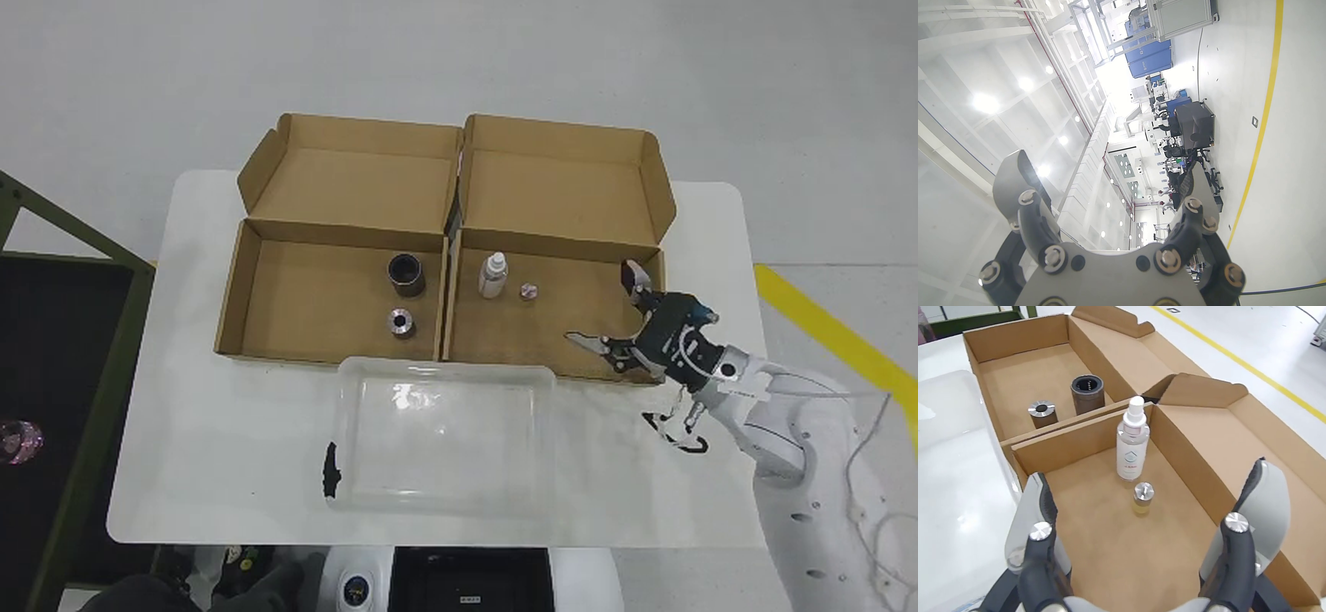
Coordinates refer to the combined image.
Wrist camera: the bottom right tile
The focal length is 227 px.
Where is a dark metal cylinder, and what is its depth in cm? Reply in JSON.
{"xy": [1085, 394], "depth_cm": 34.3}
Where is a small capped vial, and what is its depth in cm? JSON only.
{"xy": [1142, 499], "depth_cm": 28.6}
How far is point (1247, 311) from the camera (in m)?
2.65
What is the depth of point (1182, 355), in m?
0.58
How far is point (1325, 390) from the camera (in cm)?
178.5
